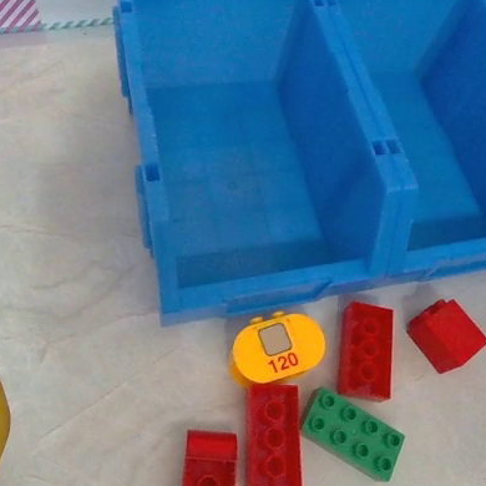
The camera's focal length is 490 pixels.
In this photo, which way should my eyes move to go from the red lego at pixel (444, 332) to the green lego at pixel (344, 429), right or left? Left
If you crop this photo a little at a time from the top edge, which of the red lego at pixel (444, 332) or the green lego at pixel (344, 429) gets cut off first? The red lego
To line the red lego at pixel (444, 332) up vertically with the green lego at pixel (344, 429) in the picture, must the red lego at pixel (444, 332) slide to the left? Yes
